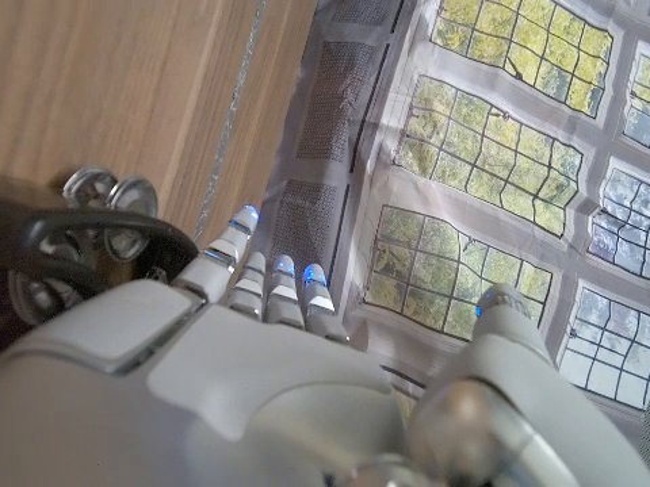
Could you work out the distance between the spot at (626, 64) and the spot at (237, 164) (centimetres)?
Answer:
The segment joining the spot at (626, 64) and the spot at (237, 164) has a length of 76.0 centimetres.
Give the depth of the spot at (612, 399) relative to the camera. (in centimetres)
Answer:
The depth of the spot at (612, 399) is 56.3 centimetres.
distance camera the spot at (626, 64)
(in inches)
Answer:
The distance between the lens and the spot at (626, 64) is 23.6 inches.
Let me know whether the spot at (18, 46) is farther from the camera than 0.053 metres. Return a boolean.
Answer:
True
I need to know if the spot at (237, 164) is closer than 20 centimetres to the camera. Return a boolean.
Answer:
False
